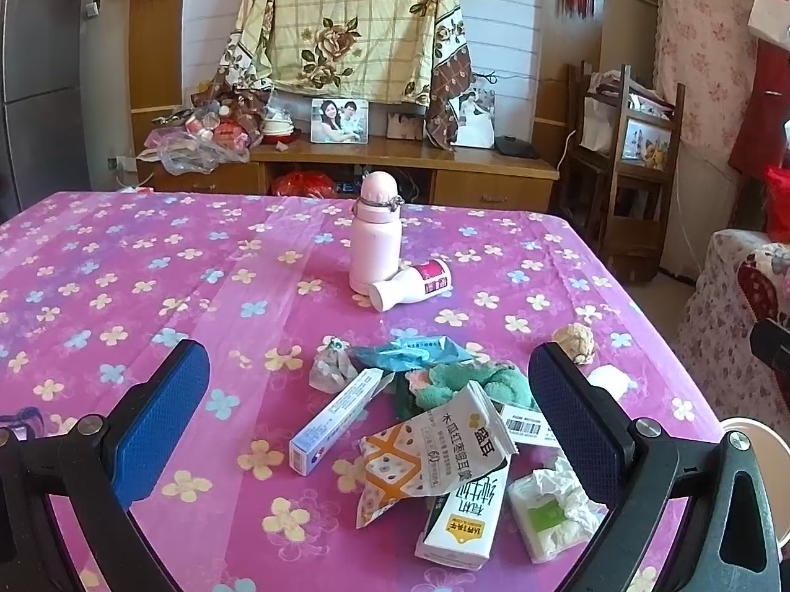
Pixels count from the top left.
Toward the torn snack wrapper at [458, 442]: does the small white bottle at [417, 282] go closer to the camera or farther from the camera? Closer
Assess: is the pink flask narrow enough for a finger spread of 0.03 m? No
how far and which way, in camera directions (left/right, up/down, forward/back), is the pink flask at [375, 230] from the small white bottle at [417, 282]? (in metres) 0.055 m to the left, then 0.068 m up, then 0.009 m back
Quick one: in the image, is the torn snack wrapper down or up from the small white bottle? Down
